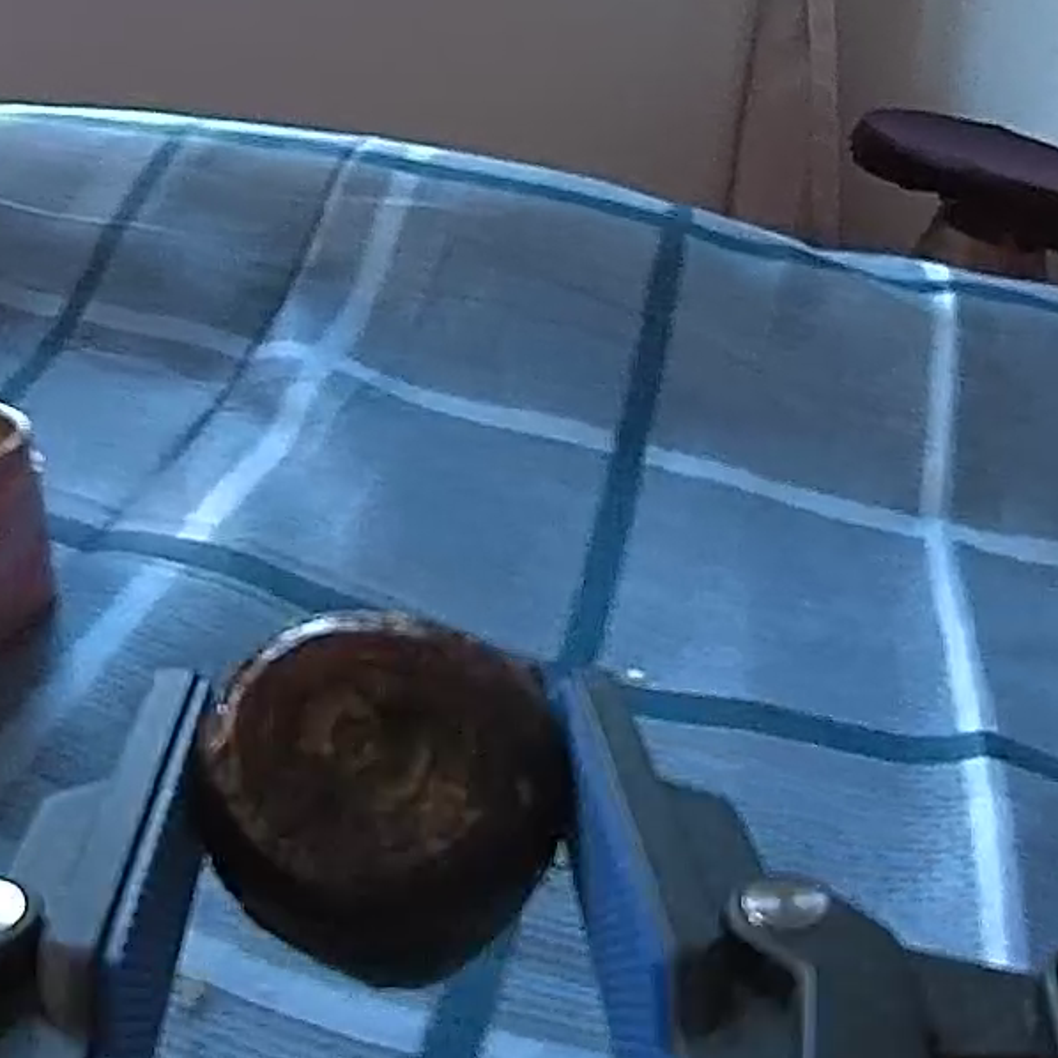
Ignore everything else; how wide is the dark wrinkled round fruit seen at (384, 791)? In mm, please.
37 mm
